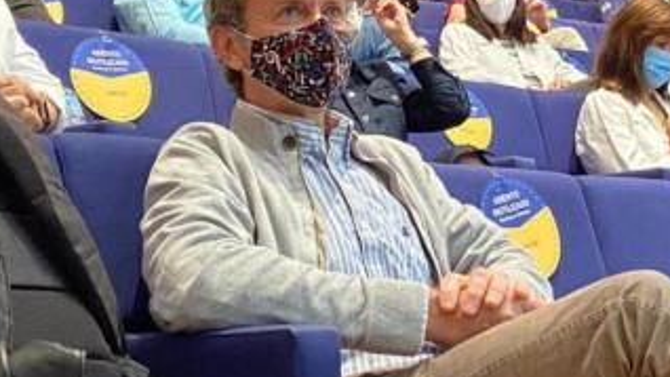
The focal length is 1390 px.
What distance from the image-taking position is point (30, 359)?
3.41 feet

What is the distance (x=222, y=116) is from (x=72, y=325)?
1377mm

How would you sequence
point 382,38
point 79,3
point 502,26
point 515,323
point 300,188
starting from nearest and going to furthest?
point 515,323
point 300,188
point 382,38
point 79,3
point 502,26

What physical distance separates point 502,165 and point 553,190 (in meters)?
0.43

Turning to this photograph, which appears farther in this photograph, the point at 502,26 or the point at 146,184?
the point at 502,26

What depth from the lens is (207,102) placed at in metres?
2.62

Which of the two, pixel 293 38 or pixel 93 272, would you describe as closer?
pixel 93 272

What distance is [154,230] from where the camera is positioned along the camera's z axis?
1.43 metres

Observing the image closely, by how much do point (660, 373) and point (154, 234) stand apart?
0.52 meters

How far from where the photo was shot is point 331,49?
5.27ft

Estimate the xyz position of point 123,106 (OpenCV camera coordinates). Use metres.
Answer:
(-0.38, -0.15, 2.51)

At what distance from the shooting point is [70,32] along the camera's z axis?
2.50m

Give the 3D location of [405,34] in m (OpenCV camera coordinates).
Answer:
(0.13, -0.28, 2.52)

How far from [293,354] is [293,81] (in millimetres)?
478

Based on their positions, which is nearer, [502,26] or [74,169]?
[74,169]

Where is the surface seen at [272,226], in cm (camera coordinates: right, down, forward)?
(-7, 4, 150)

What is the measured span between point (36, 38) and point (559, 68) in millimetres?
1876

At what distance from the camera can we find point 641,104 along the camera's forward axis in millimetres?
3151

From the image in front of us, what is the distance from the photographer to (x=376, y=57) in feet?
8.82

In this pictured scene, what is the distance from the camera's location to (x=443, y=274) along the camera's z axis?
160 cm

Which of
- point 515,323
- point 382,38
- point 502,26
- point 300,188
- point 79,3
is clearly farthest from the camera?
point 502,26

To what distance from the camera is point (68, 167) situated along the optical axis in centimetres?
151

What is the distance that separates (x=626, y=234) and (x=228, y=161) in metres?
0.89
